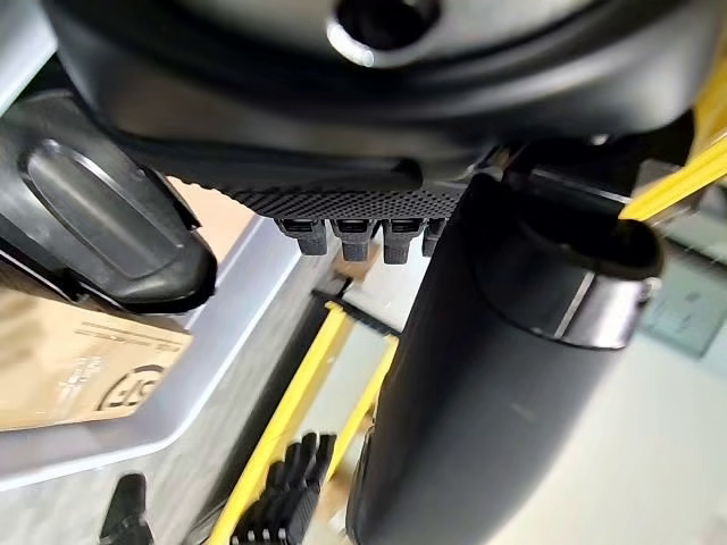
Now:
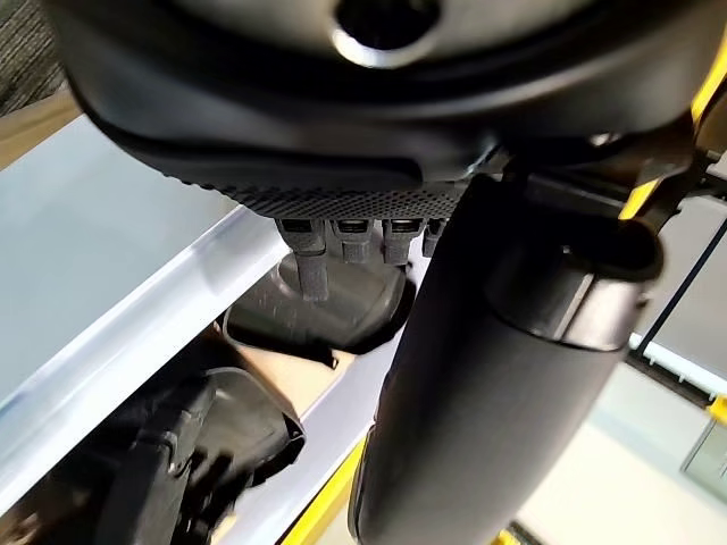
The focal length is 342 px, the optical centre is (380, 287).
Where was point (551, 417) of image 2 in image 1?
on the gripper
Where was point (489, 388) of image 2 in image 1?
on the gripper
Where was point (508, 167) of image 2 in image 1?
on the gripper
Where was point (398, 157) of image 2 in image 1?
on the gripper
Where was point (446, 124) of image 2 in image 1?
on the gripper
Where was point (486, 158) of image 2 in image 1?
on the gripper
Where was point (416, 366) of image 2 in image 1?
on the gripper
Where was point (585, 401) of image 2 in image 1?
on the gripper
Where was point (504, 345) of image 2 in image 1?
on the gripper
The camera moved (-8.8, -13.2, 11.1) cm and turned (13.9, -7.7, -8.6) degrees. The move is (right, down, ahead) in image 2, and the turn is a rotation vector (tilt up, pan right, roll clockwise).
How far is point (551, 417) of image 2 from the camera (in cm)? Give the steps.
Match in image 1: it moves with the camera, so can't triangulate
Depth by eye ≈ 5.9 cm
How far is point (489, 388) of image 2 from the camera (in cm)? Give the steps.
Match in image 1: it moves with the camera, so can't triangulate
Depth by eye ≈ 5.8 cm
